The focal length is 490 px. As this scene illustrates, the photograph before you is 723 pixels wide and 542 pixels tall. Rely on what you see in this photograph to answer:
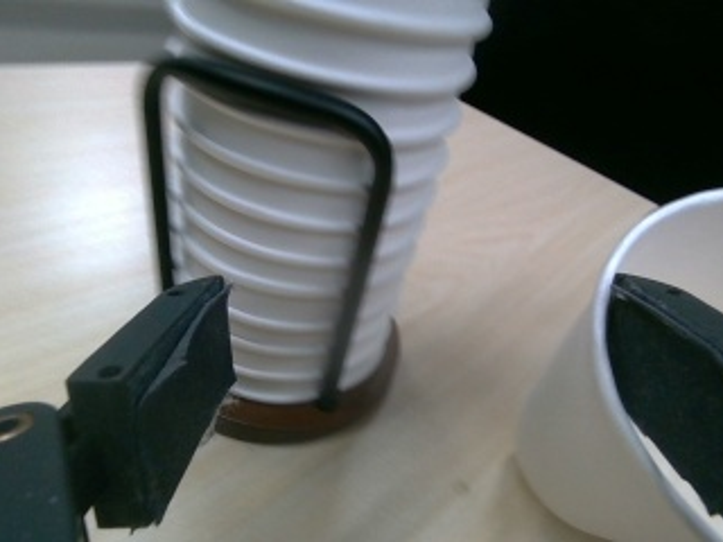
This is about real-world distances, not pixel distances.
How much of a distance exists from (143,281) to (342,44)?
6.66 inches

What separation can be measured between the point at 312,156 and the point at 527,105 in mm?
713

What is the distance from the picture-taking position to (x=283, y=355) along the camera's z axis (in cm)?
16.6

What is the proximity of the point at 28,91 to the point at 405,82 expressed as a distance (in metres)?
0.360

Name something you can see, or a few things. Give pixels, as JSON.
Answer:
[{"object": "black wire holder", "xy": [369, 213]}]

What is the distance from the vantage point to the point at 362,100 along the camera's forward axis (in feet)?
0.386

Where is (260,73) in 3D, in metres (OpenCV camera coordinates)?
(-0.023, -0.046, 0.113)

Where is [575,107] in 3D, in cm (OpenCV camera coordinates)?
(30.5, -23.4, 69.4)

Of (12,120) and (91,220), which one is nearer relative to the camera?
(91,220)

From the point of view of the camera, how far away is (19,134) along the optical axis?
31.1cm

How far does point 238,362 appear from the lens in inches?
6.76

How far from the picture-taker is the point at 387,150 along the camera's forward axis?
0.118 meters

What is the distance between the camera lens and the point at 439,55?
0.395 feet

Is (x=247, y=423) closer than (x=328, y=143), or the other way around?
(x=328, y=143)

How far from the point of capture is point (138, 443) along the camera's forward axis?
0.213 ft

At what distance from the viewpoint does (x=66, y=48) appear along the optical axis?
140.0 centimetres

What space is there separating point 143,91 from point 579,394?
12.8 cm

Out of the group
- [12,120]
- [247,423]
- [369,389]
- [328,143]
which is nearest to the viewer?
[328,143]
